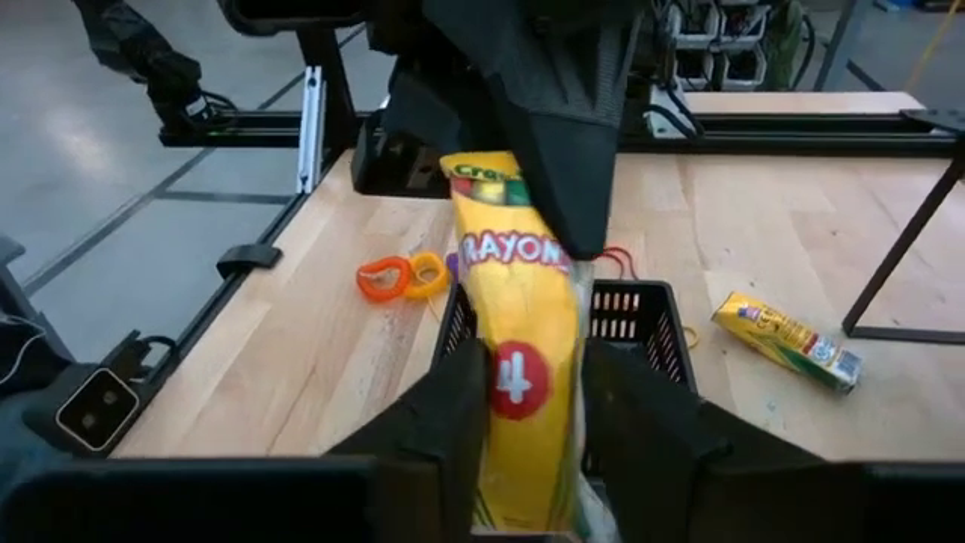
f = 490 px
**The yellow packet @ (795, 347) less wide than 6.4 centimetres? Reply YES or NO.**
YES

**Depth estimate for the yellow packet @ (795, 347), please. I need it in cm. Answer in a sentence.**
The yellow packet @ (795, 347) lies at roughly 33.2 centimetres from the camera.

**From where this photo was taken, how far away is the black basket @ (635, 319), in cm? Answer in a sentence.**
Relative to the camera, the black basket @ (635, 319) sits at a depth of 35.9 centimetres.

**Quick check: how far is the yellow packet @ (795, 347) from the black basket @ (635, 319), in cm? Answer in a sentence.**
Taking depth into account, the yellow packet @ (795, 347) and the black basket @ (635, 319) are 10.7 centimetres apart.

